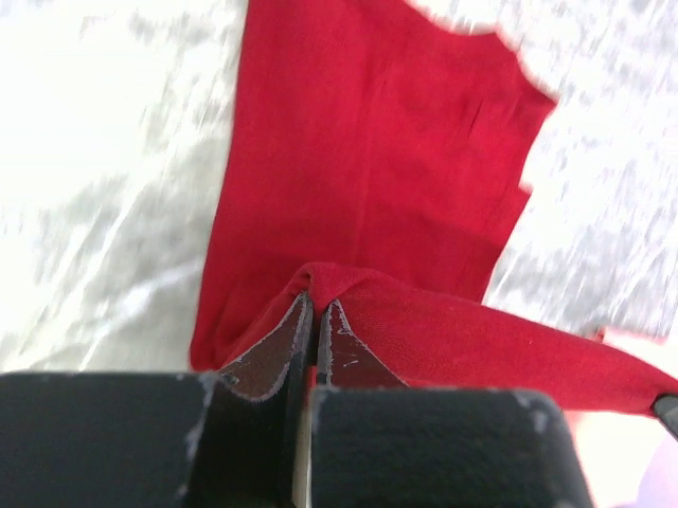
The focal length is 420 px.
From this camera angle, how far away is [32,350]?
0.681 feet

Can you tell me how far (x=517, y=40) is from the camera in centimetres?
34.0

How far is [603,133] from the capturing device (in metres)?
0.425

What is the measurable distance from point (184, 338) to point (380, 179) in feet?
0.535

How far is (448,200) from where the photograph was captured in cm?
32.1

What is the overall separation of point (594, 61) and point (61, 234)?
467 mm

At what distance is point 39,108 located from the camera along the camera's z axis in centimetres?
19.2

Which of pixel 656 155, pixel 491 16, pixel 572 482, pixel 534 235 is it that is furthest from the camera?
pixel 656 155

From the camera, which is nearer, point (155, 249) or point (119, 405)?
point (119, 405)

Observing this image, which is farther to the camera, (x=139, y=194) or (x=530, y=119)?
(x=530, y=119)

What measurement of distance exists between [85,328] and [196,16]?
176 mm

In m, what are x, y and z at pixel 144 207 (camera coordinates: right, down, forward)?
(-0.104, -0.026, 0.222)

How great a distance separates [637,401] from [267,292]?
0.761 ft

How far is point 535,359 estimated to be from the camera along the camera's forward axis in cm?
21.9

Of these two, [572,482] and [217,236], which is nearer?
[572,482]

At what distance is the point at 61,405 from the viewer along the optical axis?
32mm

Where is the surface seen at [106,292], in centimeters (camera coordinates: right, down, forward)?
(-12.4, 1.9, 22.0)

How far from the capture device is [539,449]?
30 mm

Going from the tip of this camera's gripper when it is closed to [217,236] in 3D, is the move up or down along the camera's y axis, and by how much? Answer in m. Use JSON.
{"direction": "up", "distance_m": 0.029}

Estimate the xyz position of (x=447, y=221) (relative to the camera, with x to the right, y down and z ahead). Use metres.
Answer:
(0.086, -0.027, 0.325)

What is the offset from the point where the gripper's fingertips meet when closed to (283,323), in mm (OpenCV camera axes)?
(-9, 0, -37)

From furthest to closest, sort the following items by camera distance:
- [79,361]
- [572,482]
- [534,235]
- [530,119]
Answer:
1. [534,235]
2. [530,119]
3. [79,361]
4. [572,482]

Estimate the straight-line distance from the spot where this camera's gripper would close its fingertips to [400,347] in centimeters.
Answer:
4.9

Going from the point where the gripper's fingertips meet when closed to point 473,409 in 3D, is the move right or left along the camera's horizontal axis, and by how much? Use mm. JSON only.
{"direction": "right", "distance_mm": 16}

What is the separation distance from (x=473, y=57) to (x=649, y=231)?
14.74 inches

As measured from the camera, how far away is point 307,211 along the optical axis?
0.260 meters

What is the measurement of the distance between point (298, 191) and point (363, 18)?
0.387 feet
